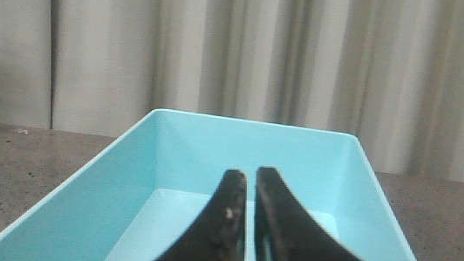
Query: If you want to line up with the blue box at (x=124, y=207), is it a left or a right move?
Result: Left.
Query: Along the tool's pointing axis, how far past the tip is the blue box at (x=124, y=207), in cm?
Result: 25.5 cm.
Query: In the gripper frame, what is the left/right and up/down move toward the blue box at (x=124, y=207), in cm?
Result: Left: 11.6 cm / down: 17.1 cm.
